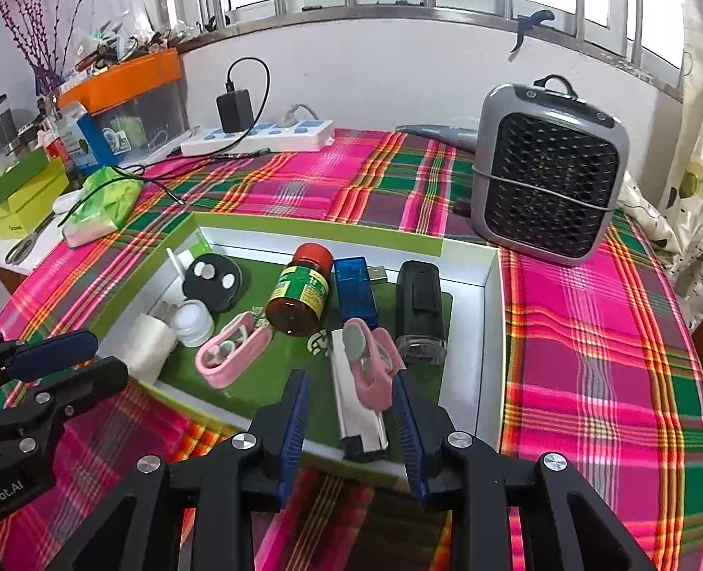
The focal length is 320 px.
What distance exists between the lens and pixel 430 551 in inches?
4.04

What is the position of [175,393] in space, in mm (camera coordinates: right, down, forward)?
(-105, 63, 163)

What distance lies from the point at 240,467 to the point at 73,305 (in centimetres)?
29.0

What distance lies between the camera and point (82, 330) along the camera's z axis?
127 millimetres

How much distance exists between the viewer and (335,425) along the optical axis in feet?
0.495

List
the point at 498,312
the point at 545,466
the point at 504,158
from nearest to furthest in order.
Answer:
the point at 545,466 < the point at 498,312 < the point at 504,158

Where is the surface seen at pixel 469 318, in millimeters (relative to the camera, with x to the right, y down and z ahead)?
(74, 21, 193)

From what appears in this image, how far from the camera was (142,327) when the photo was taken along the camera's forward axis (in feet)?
0.537

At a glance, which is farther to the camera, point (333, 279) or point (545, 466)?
point (333, 279)

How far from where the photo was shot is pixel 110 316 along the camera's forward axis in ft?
0.569

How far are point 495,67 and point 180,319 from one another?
1.945ft

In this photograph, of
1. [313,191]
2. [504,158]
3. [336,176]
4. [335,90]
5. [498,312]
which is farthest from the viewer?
[335,90]

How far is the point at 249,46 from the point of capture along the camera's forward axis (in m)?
0.488

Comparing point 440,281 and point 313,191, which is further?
point 313,191

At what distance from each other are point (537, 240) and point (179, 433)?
273 mm

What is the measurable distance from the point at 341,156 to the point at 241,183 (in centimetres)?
13.3

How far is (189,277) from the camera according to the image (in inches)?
8.17

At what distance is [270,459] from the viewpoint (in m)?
0.071

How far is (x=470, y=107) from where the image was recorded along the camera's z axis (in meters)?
0.491

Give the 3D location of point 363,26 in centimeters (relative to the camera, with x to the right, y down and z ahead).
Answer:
(2.3, -46.1, 43.3)

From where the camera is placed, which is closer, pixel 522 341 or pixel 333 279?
pixel 522 341

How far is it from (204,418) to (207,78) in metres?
0.708

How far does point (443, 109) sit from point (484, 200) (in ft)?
1.293
